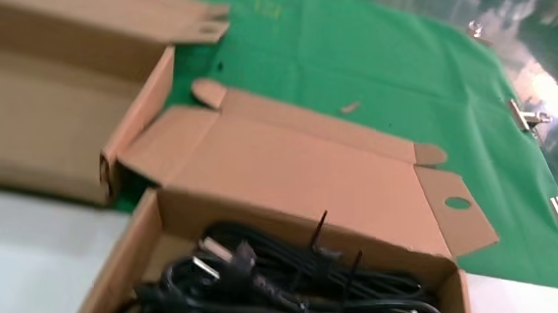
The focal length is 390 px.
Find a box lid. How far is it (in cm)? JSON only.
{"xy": [257, 151], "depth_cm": 37.2}
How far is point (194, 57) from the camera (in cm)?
48.0
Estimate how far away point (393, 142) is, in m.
0.480
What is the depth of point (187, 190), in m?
0.283
